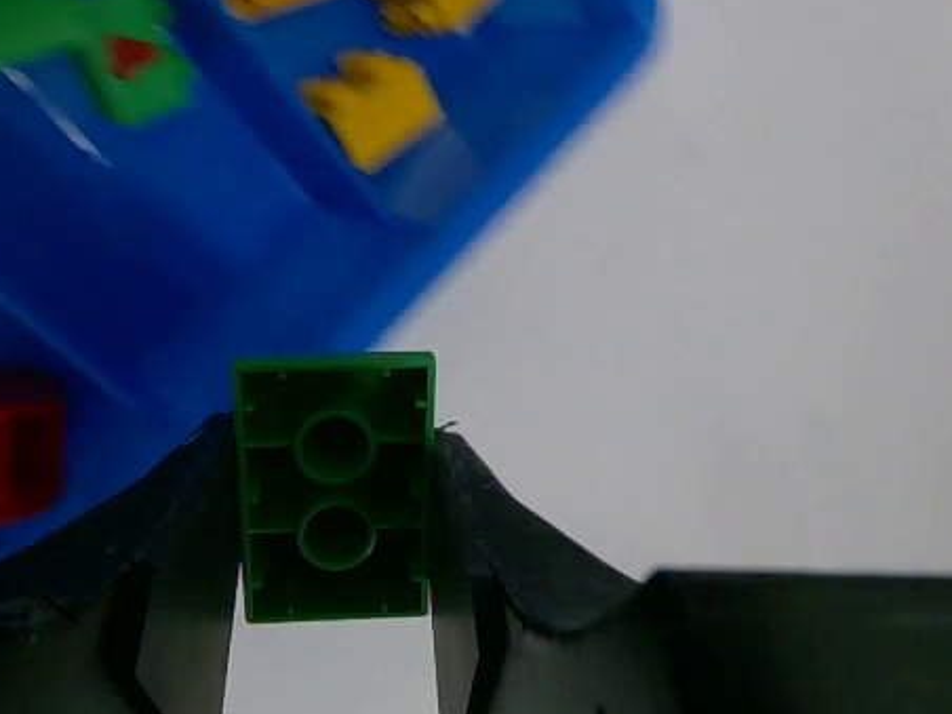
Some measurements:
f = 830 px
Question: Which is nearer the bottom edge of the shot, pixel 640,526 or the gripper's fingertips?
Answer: pixel 640,526

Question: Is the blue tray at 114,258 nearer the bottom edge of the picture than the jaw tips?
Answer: no

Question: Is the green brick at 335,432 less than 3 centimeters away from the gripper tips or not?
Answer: yes

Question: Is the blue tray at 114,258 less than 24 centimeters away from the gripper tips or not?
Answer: yes

